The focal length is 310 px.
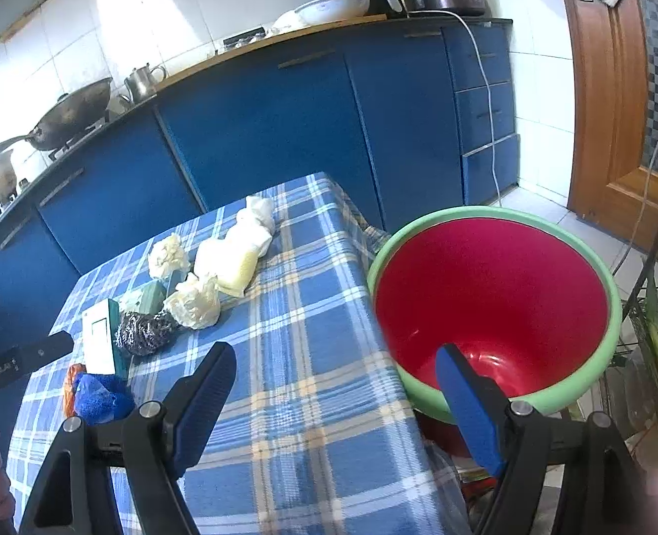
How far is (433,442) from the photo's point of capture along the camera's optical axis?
0.269 metres

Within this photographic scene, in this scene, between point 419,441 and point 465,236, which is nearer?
point 419,441

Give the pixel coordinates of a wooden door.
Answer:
(610, 100)

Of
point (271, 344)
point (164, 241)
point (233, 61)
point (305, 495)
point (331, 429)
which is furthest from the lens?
point (233, 61)

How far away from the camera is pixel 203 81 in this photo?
0.531 metres

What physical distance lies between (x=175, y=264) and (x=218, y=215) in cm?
15.9

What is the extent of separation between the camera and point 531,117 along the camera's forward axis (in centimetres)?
95.1

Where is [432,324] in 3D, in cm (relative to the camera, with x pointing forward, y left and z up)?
(40.8, -14.6, -8.1)

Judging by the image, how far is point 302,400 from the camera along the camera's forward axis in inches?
7.35

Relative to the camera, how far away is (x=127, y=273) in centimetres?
42.3

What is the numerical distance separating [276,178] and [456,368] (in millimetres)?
713

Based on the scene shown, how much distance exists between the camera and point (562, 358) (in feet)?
0.914

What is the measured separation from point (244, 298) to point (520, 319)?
0.352 m

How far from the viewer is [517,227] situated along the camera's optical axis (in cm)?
30.1

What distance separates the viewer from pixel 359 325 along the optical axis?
0.220m

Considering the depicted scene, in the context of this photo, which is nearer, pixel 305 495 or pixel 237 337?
pixel 305 495

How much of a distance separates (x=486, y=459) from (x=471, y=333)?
40.8 cm

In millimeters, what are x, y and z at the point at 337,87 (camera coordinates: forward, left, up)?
(676, -18, 454)
